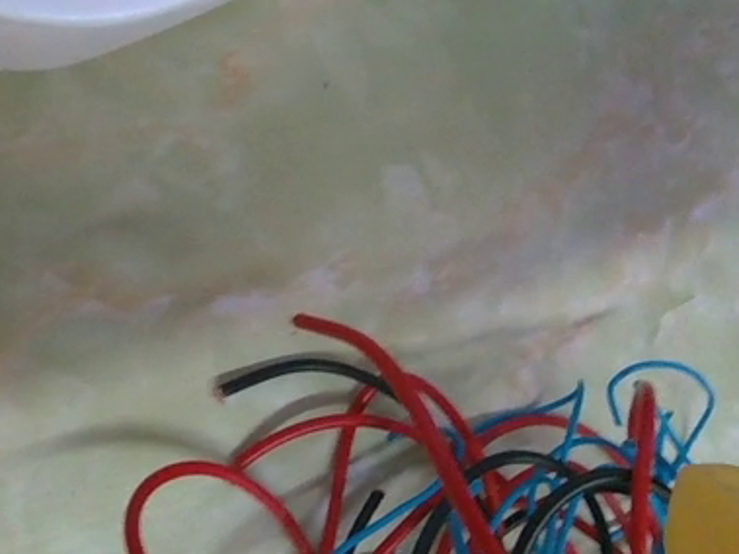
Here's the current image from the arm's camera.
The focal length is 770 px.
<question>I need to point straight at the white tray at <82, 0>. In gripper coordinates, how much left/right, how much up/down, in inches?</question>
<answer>left 1.5, up 1.7</answer>
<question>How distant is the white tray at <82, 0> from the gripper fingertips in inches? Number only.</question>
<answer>3.0</answer>
